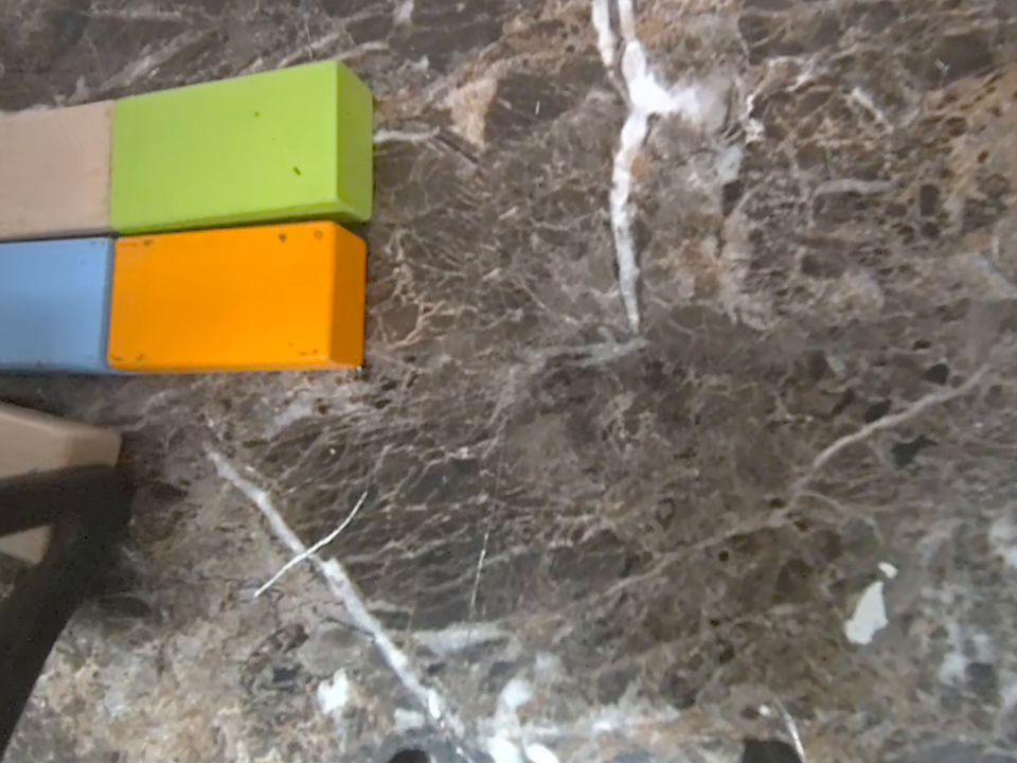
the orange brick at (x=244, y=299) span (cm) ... 6.0
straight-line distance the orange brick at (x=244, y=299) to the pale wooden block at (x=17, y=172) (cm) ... 7.5
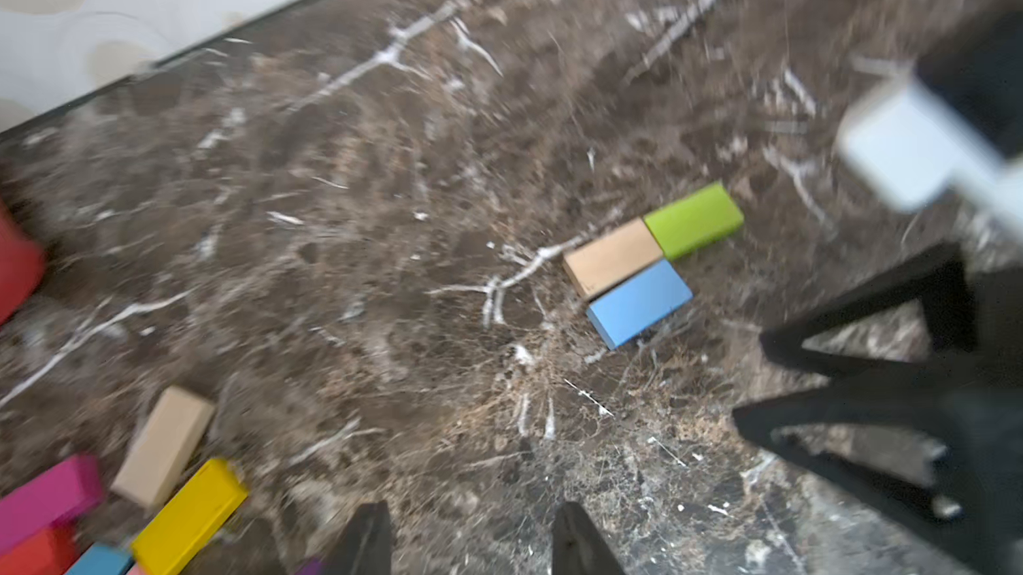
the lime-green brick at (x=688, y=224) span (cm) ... 6.0
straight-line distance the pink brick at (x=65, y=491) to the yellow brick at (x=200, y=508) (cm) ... 8.7
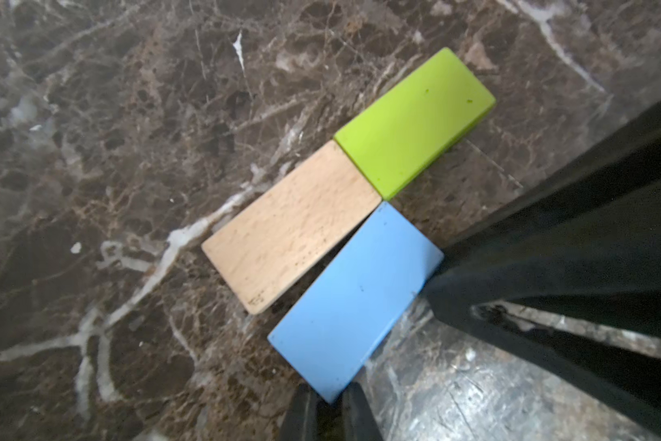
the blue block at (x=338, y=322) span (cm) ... 6.0
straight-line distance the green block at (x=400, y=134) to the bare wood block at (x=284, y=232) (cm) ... 5.5
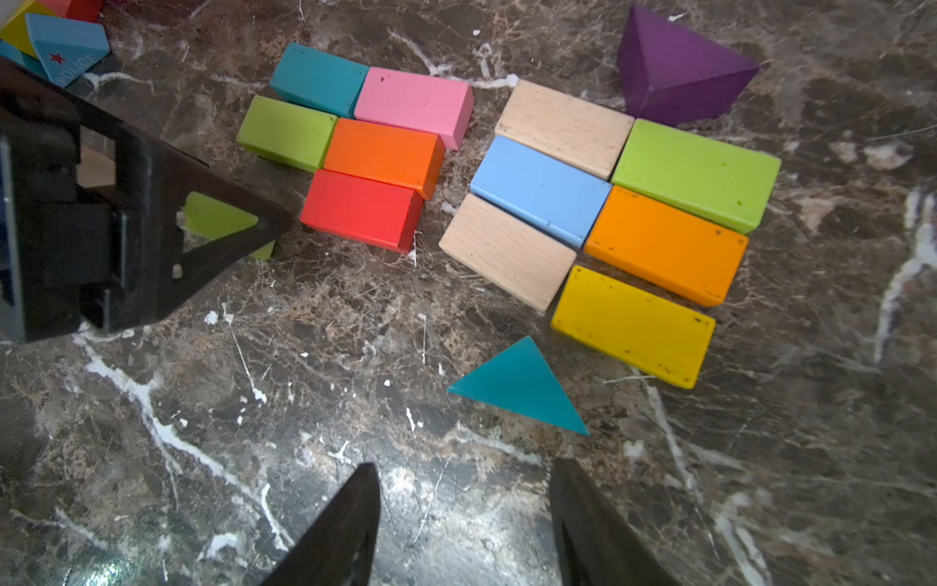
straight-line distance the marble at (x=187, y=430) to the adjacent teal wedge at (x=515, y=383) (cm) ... 19.6
